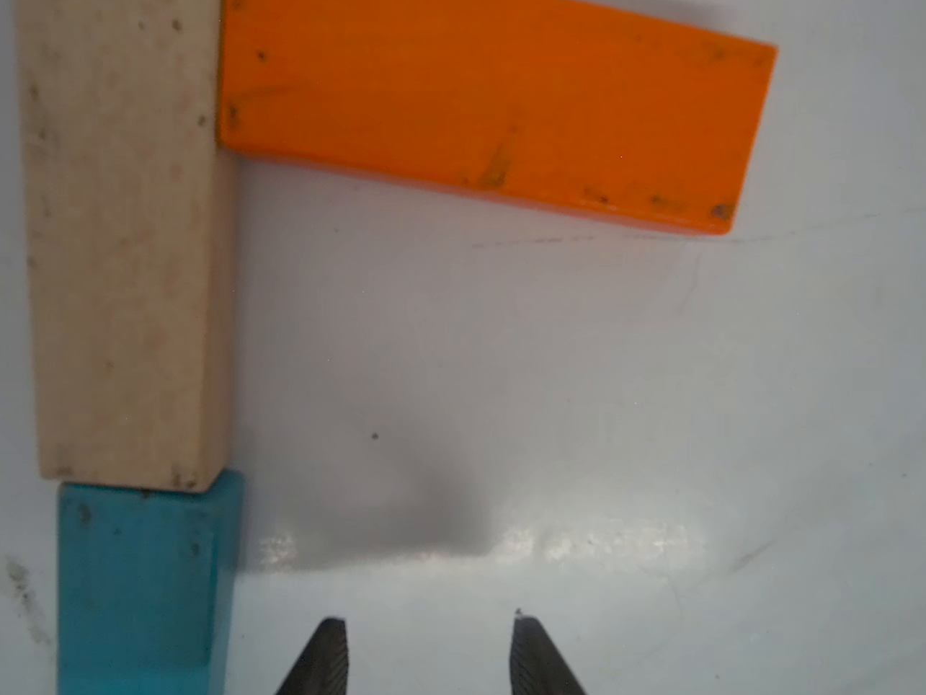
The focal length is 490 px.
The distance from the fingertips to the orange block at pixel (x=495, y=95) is 9 centimeters.
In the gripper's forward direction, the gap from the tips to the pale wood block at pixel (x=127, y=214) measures 2 centimeters.
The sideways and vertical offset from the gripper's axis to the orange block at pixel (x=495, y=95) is 1 centimeter to the right and 9 centimeters up.
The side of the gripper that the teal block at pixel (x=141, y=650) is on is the left.
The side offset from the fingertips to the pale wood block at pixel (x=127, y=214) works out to 5 centimeters to the left.
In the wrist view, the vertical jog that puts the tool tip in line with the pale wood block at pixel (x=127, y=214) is 7 centimeters up.
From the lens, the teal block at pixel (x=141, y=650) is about 10 centimeters away.
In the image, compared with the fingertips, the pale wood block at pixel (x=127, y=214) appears higher.
